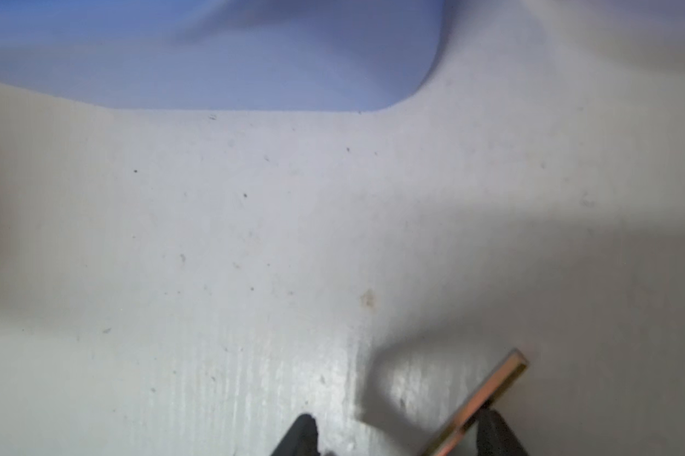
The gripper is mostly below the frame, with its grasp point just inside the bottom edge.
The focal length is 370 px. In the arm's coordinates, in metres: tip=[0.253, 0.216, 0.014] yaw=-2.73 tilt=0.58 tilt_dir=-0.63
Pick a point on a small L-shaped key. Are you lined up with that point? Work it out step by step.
Small L-shaped key: at (445, 439)
Spot straight below the gripper: (405, 414)
Gap right in the picture ≈ 0.011 m
Gap up in the picture ≈ -0.004 m
Picture right, in the arm's axes = (cos(yaw), sin(yaw)) = (cos(-2.73), sin(-2.73)) = (-0.916, -0.400)
Picture up, in the arm's axes = (-sin(yaw), cos(yaw)) = (0.400, -0.916)
Move = gap right * picture right + gap up * picture up = 0.011 * (-0.916, -0.400) + (-0.004) * (0.400, -0.916) = (-0.012, -0.001) m
Goal = tip + move = (0.253, 0.216) + (-0.012, -0.001) = (0.241, 0.215) m
Distance to move = sqrt((-0.012)^2 + (-0.001)^2) = 0.012 m
Lined up (within 0.02 m)? 0.012 < 0.02, so yes
